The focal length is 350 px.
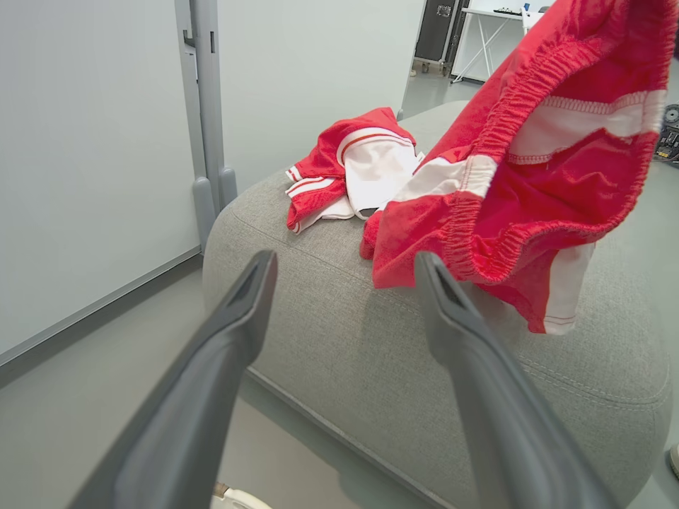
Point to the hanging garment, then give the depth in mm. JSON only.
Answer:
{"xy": [541, 184], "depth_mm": 221}

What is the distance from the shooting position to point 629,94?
0.174m

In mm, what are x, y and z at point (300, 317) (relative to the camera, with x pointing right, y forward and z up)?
(-43, 390, -71)

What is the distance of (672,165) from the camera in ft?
6.998

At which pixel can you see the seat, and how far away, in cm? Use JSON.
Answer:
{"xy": [341, 340], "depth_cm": 36.9}

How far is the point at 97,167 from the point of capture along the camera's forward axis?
1.697 ft

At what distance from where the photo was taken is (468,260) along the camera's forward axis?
0.180 meters

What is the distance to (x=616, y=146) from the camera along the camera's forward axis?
0.608ft

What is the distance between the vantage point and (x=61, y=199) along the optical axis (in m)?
0.490

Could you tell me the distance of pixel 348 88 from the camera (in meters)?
1.042

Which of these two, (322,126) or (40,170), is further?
(322,126)

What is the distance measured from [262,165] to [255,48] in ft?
0.859

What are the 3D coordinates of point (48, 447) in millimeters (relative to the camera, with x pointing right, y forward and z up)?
(-417, 473, -279)

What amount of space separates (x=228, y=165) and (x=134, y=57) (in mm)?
283

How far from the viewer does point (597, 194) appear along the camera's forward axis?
195 mm

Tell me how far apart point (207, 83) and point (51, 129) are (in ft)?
0.919

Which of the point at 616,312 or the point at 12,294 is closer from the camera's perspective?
the point at 616,312

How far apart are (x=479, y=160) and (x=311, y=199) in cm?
23.1

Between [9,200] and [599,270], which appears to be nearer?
[599,270]
